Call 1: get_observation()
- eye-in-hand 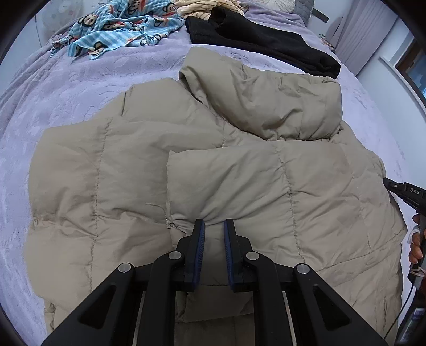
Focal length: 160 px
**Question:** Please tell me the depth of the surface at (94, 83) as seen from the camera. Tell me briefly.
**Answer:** The camera is 17.8 centimeters from the surface at (94, 83).

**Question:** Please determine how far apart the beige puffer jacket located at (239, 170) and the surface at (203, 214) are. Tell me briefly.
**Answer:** I'd say 4.0 centimeters.

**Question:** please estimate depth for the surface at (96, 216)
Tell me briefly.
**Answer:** Roughly 9.3 centimeters.

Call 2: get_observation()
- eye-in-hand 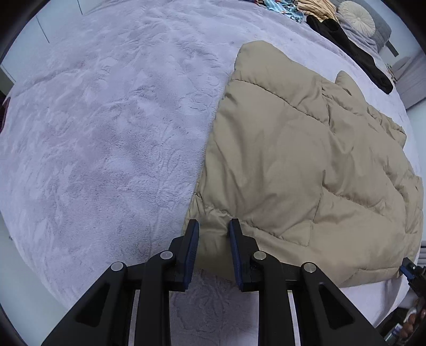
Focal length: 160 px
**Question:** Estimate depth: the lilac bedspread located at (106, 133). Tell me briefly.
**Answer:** Looks like 14.0 centimeters.

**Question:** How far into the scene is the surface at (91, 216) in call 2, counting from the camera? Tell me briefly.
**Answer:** I'd estimate 11.2 centimeters.

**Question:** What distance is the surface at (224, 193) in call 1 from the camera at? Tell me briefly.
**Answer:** Depth: 11.1 centimeters.

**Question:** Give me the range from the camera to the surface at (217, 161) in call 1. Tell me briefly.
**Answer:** 11.0 centimeters or so.

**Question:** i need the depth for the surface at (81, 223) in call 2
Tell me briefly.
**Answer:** Approximately 10.8 centimeters.

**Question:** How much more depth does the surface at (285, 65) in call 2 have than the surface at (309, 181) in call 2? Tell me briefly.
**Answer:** Close to 2.4 centimeters.

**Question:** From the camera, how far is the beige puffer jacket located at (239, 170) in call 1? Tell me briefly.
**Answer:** 11.5 centimeters, roughly.

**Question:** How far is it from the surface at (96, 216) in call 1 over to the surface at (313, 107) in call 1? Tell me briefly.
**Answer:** approx 24.5 centimeters

